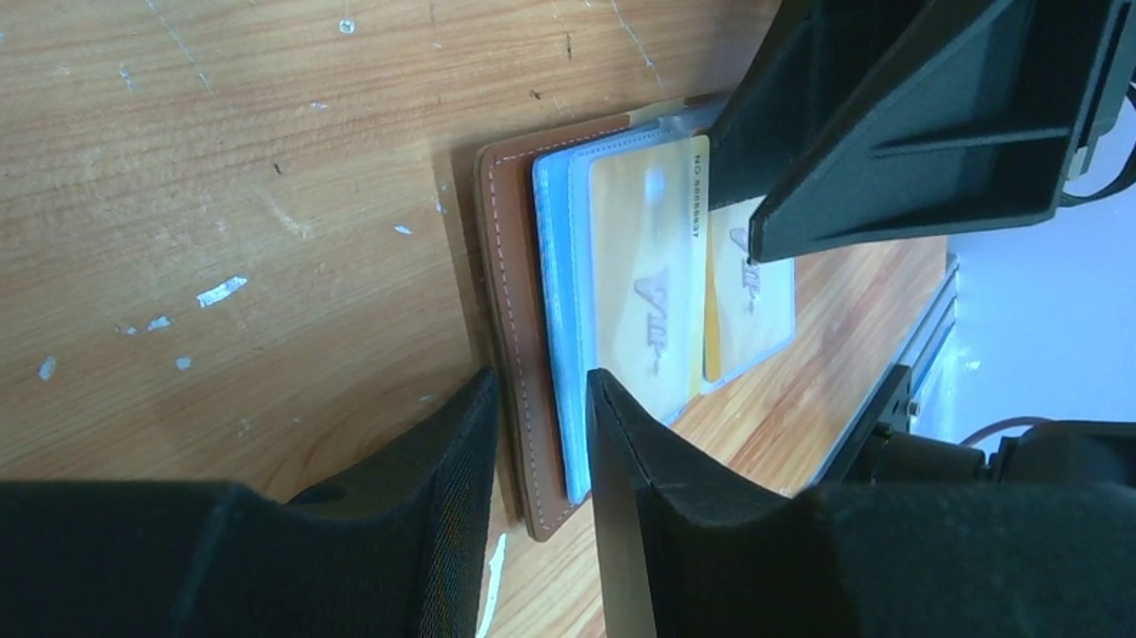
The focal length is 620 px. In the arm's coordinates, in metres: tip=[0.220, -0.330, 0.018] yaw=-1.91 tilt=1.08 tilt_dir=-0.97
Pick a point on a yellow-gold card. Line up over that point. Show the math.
Yellow-gold card: pixel (648, 180)
Where the gripper would land: (528, 375)
Gap right in the image ≈ 0.039 m
Gap up in the image ≈ 0.050 m
Image right, in the arm's axes = (cos(yaw), sin(yaw)) = (cos(-1.91), sin(-1.91)) = (-0.333, -0.943)
Image up, in the arm's axes = (-sin(yaw), cos(yaw)) = (0.943, -0.333)
Move = gap right × image right + gap up × image up = 0.039 × (-0.333, -0.943) + 0.050 × (0.943, -0.333) = (0.034, -0.053) m
New position = tip + move = (0.220, -0.330) + (0.034, -0.053) = (0.254, -0.383) m
Length of the move = √(0.034² + (-0.053)²) = 0.063 m
Lined up to begin with (within 0.02 m)? 0.063 ≥ 0.02, so no
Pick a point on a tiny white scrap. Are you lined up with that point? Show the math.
Tiny white scrap: pixel (236, 281)
Where the gripper would land: (528, 375)
Gap right in the image ≈ -0.066 m
Gap up in the image ≈ 0.024 m
Image right, in the arm's axes = (cos(yaw), sin(yaw)) = (cos(-1.91), sin(-1.91)) = (-0.333, -0.943)
Image up, in the arm's axes = (-sin(yaw), cos(yaw)) = (0.943, -0.333)
Move = gap right × image right + gap up × image up = -0.066 × (-0.333, -0.943) + 0.024 × (0.943, -0.333) = (0.045, 0.054) m
New position = tip + move = (0.220, -0.330) + (0.045, 0.054) = (0.265, -0.276) m
Length of the move = √(0.045² + 0.054²) = 0.070 m
Lined up (within 0.02 m)? 0.070 ≥ 0.02, so no
